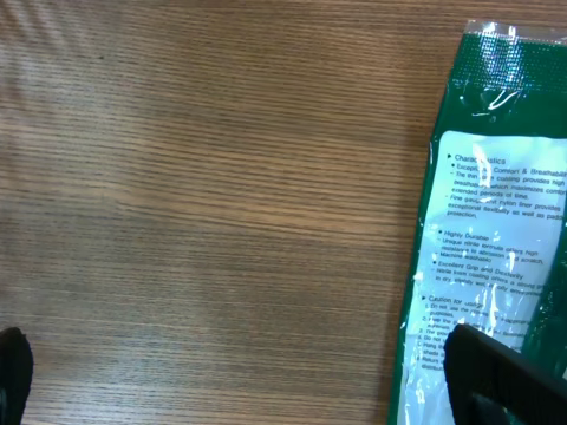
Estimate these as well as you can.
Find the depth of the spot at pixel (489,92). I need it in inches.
I'd say 7.2 inches.
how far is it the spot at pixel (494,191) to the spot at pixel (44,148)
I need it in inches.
I'd say 8.4 inches.
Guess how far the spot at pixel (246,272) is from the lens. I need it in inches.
Around 7.6 inches.
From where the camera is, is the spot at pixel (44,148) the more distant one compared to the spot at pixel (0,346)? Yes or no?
yes
